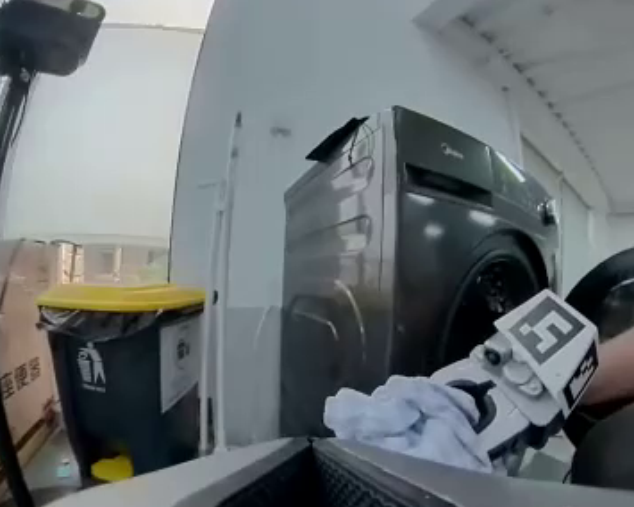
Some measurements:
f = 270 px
| the yellow-lidded waste bin seen at (124, 368) z-depth | 48.9cm |
| distance camera to the dark grey front-loading washing machine seen at (413, 261) | 34.6cm |
| the spot at pixel (383, 157) to the yellow-lidded waste bin seen at (124, 368) straight line | 65.6cm |
| the spot at pixel (547, 432) z-depth | 15.8cm |
| the spot at pixel (508, 284) ↔ the dark grey front-loading washing machine seen at (413, 261) distance | 32.8cm |
| more distant: the spot at pixel (508, 284) or the spot at pixel (288, 113) | The spot at pixel (288, 113) |
| the spot at pixel (290, 404) camera distance | 65.0cm |
| straight-line distance the spot at pixel (290, 404) to the spot at pixel (206, 327) | 30.7cm |
